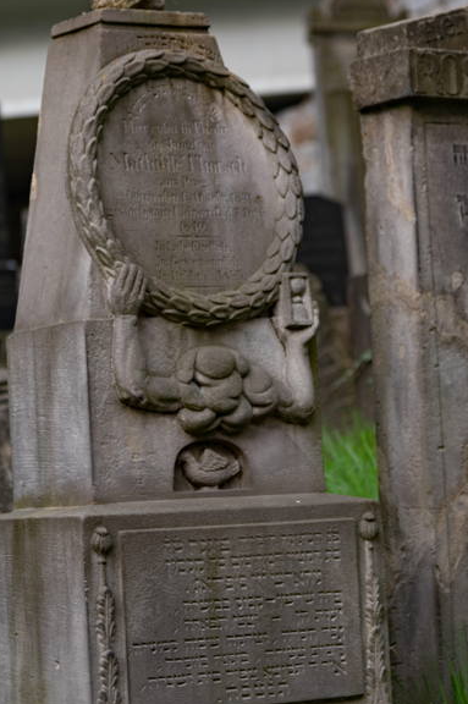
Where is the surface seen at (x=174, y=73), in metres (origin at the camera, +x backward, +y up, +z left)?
(-10.63, 0.89, 0.19)

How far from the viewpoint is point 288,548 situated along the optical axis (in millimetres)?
10380

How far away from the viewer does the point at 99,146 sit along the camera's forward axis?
10329 mm

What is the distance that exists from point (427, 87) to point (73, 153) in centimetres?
163

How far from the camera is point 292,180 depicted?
35.8 feet

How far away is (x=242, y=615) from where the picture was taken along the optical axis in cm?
1017

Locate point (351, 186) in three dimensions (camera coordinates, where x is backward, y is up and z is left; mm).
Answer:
(-27574, 1375, -974)

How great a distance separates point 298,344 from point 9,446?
155 inches

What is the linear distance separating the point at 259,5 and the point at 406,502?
76.5ft

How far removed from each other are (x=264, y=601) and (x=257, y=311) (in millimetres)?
977

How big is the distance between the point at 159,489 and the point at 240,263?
2.88ft

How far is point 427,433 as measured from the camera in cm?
1132

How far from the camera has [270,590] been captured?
10.3 m

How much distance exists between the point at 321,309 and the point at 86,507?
385 inches

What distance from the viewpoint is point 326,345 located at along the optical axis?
19942mm

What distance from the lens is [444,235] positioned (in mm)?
11482

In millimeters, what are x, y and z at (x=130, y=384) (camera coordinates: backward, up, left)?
(-10041, -98, 314)

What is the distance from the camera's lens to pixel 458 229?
11.5m
